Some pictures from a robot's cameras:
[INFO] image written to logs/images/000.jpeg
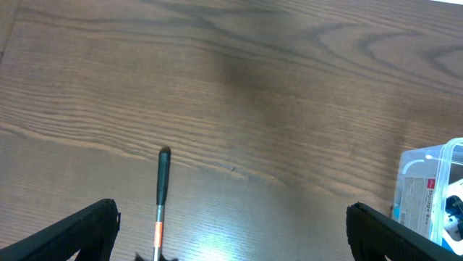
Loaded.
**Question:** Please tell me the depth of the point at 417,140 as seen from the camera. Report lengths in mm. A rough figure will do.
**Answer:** Roughly 372 mm

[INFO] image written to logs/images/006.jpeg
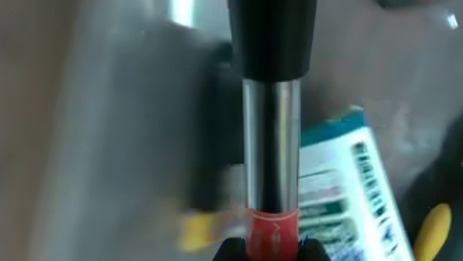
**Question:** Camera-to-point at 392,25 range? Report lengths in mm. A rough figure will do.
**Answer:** Roughly 188 mm

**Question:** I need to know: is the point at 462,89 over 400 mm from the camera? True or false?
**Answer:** False

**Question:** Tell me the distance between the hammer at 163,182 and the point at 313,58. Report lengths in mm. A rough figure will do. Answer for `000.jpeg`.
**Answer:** Roughly 317 mm

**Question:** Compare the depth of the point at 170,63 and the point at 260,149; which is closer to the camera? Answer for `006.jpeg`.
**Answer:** The point at 260,149

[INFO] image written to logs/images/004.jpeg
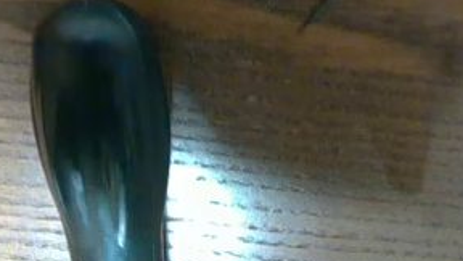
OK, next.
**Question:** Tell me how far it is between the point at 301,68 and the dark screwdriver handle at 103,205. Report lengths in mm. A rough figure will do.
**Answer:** Roughly 45 mm

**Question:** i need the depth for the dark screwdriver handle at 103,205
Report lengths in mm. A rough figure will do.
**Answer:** Roughly 92 mm

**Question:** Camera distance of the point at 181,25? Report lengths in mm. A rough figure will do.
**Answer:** Roughly 97 mm

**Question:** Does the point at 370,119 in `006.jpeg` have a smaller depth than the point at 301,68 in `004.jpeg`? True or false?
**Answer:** False

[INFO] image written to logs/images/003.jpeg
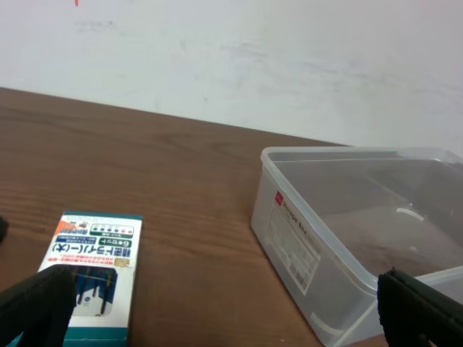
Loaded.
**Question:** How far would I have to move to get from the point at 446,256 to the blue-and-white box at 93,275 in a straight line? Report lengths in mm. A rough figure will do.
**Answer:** Roughly 424 mm

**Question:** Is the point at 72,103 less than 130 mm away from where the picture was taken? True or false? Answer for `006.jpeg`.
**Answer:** False

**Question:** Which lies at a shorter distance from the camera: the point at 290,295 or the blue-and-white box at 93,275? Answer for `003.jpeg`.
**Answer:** The blue-and-white box at 93,275

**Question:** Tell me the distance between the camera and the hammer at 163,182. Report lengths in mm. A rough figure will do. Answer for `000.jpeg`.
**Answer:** Roughly 360 mm

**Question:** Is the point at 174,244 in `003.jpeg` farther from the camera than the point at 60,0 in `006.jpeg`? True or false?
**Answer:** True

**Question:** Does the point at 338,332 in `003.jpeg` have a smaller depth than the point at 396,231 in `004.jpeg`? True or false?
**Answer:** False

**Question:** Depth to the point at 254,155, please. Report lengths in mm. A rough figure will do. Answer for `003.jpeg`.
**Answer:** Roughly 536 mm

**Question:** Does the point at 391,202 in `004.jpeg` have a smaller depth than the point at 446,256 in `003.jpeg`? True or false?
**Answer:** True

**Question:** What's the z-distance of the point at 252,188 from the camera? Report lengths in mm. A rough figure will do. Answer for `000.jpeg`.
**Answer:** Roughly 365 mm

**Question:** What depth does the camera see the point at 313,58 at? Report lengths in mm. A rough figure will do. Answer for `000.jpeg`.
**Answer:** Roughly 395 mm

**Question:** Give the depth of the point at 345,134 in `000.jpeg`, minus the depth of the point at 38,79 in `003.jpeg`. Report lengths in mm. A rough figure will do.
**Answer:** -181 mm

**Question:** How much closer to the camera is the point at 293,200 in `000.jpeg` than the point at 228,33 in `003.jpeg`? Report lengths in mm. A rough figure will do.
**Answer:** 166 mm

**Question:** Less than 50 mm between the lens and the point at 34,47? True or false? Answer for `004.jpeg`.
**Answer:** False

